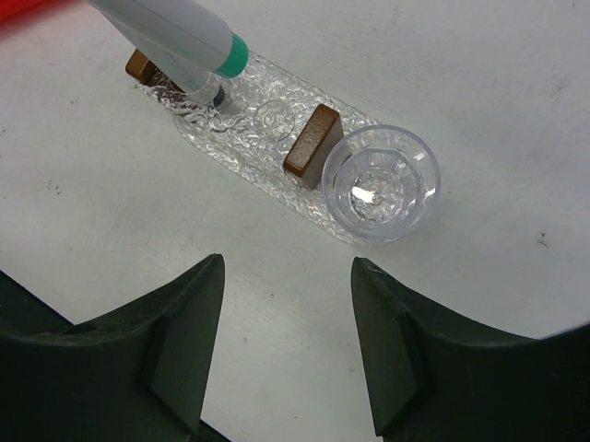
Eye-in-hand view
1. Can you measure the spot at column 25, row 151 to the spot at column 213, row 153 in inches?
9.5
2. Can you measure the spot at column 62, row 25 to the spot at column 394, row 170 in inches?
17.3
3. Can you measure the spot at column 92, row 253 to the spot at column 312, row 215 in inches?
9.8
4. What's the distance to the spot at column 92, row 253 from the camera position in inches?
15.8
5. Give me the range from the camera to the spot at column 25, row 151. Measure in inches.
16.9
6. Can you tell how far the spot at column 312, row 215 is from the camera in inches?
14.1
